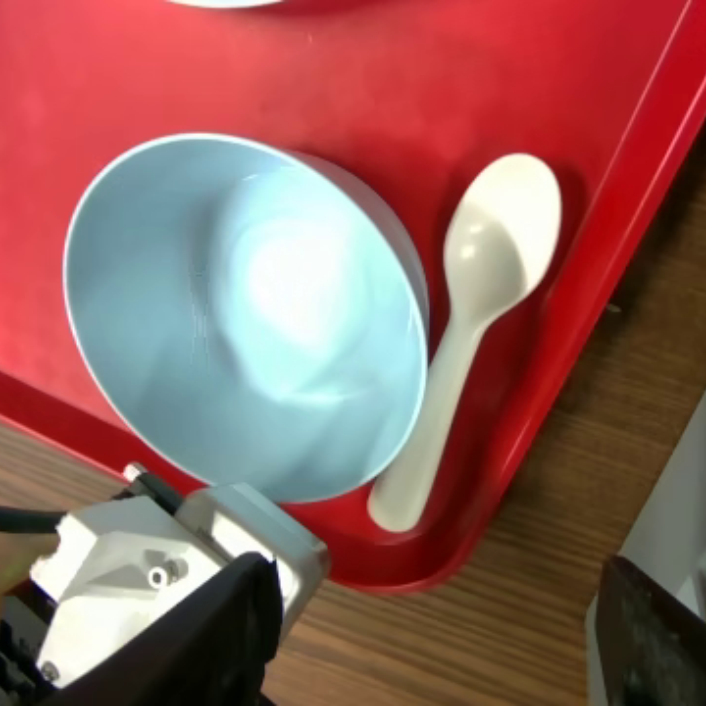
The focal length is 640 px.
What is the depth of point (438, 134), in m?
0.194
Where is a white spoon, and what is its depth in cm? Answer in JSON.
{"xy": [467, 334], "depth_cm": 20.8}
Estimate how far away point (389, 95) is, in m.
0.193
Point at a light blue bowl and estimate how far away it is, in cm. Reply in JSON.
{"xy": [252, 316], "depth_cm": 23.7}
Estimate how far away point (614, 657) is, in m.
0.085
